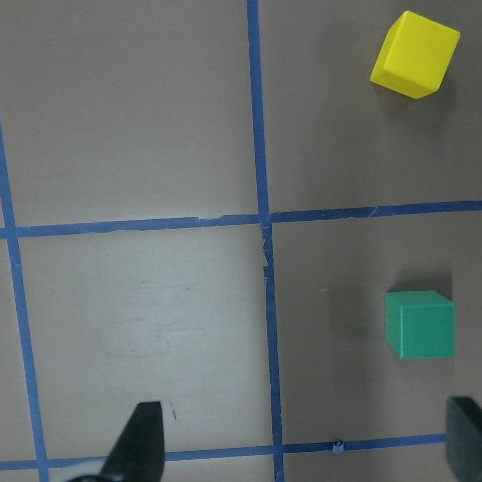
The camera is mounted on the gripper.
Measured along the approach axis, the fingertips are short of the yellow block near (415, 52) by 24 centimetres.
For the jaws to point directly at the yellow block near (415, 52), the camera frame direction is up.
The along-axis distance from the fingertips to the green block near (422, 323) works out to 25 centimetres.
The green block near (422, 323) is positioned to the gripper's right.
From the hand's current position, the yellow block near (415, 52) is to the right.
